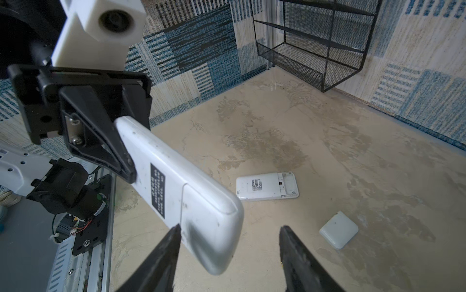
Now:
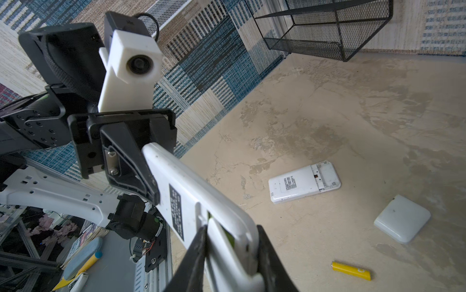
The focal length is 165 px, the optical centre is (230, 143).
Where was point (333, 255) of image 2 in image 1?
hidden
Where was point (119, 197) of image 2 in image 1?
[52, 161]
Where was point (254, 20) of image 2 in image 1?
[253, 21]
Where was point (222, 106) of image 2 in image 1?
[198, 93]
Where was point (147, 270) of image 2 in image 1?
[75, 253]
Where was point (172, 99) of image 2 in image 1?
[146, 66]
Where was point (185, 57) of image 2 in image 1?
[173, 27]
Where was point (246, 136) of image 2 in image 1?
[220, 131]
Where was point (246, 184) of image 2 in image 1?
[213, 177]
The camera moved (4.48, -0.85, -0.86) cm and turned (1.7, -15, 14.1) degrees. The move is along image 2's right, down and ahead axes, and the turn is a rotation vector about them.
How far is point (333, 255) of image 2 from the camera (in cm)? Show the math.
In image 1: hidden, so can't triangulate
Depth ~ 24.7 cm
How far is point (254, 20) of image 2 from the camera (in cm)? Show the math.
In image 1: (253, 21)
Lens distortion: small, but non-square pixels can throw off triangulation
Depth ~ 62.8 cm
